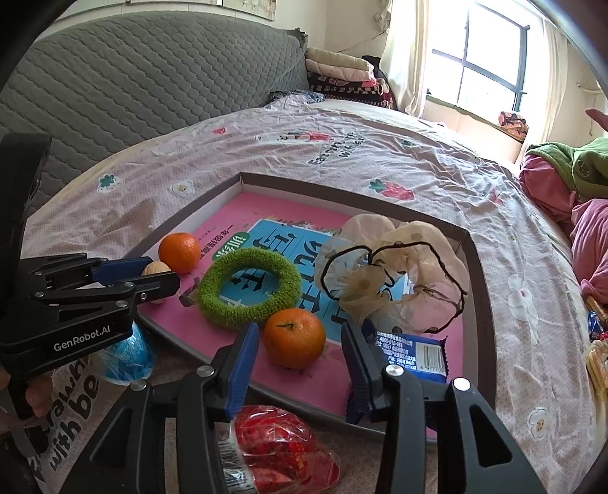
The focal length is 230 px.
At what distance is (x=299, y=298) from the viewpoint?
16.6 centimetres

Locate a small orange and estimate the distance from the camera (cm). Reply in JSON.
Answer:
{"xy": [294, 338], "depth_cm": 12.6}

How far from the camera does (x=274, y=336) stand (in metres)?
0.130

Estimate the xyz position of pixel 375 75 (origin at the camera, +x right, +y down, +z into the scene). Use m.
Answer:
(0.604, -1.557, 1.365)

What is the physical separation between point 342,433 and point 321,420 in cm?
3.3

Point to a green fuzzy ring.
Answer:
(249,286)

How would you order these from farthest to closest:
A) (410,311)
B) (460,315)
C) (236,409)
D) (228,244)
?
(228,244) → (460,315) → (410,311) → (236,409)

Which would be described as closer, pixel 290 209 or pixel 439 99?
pixel 290 209

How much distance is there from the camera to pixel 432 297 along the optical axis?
145mm

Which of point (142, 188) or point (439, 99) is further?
point (439, 99)

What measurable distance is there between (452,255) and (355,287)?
74mm

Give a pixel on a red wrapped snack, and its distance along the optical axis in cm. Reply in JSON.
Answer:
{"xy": [281, 452], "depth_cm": 6.9}

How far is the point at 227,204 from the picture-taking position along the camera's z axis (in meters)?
0.282

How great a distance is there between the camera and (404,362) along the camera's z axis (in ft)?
0.379

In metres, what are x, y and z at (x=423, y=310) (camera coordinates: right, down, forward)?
(0.086, 0.031, 0.147)

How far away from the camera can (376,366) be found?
0.254 feet

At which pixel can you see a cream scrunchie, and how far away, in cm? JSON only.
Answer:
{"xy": [395, 281], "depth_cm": 16.9}

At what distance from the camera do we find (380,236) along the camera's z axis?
0.519 feet

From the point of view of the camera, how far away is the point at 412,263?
15.4 centimetres

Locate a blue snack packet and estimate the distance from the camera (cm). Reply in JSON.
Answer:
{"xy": [412, 351], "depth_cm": 12.2}

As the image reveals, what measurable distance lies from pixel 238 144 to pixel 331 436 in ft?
1.646

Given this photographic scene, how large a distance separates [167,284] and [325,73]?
187.5 centimetres
